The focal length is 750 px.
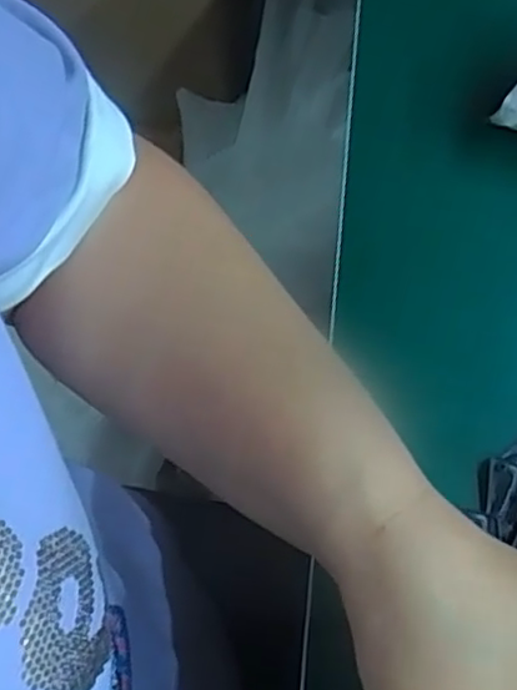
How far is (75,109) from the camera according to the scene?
25.9 centimetres

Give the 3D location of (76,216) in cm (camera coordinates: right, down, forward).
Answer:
(-6.1, -4.4, 26.4)

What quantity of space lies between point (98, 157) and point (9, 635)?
159 mm

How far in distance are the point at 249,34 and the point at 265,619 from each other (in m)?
0.583

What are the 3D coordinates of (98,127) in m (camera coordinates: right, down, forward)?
(-0.055, -0.076, 0.270)

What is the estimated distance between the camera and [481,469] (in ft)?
0.993

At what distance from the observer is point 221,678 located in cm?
42.6

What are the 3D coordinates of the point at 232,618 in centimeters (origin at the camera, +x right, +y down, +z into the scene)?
(-1.3, 15.4, 42.2)

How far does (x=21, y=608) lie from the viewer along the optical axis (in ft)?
0.598

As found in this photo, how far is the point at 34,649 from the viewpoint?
18.5cm

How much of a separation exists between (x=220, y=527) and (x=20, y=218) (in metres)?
0.226

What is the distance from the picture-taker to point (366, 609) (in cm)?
20.6

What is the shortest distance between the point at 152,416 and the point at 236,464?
0.040 m

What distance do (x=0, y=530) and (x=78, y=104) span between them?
149 millimetres

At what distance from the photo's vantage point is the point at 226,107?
2.687 feet

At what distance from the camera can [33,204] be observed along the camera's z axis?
24.1 centimetres

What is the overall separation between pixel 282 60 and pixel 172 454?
24.73 inches

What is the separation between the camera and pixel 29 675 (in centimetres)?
18.4
